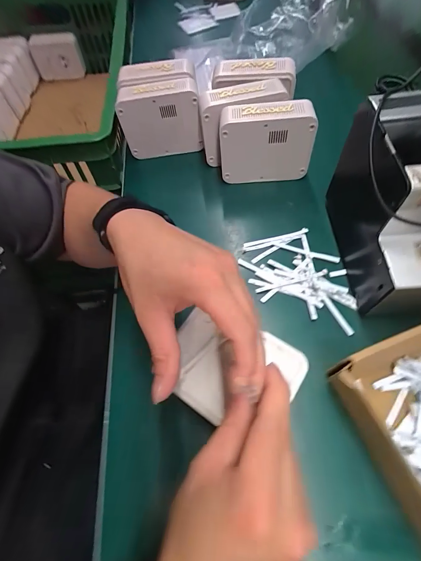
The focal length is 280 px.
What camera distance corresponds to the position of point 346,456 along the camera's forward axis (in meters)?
0.264

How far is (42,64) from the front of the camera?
2.566 feet

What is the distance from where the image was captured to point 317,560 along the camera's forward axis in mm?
227

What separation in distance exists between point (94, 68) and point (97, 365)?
36.31 inches

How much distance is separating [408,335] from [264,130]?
29.1 cm

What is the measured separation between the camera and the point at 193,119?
0.431m

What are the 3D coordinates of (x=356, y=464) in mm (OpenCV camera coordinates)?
(135, 171, 258)

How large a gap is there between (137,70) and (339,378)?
518mm

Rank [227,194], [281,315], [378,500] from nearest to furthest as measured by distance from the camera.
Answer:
[378,500] < [281,315] < [227,194]

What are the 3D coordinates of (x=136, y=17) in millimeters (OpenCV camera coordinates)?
(-210, -743, 784)

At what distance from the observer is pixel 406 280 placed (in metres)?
0.251

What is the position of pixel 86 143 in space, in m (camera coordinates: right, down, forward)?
(-0.178, -0.197, 0.397)

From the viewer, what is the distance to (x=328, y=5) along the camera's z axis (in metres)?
0.426

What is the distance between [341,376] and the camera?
231mm

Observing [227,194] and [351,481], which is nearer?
[351,481]

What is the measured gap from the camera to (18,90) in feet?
2.293

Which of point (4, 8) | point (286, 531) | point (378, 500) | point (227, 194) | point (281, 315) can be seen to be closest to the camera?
point (286, 531)

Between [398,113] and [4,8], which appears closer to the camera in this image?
[398,113]

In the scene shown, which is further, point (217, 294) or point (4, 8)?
point (4, 8)

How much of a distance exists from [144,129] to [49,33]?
2.015ft

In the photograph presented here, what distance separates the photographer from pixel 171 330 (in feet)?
0.632

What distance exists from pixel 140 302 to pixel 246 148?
295mm

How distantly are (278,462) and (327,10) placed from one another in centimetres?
60.5
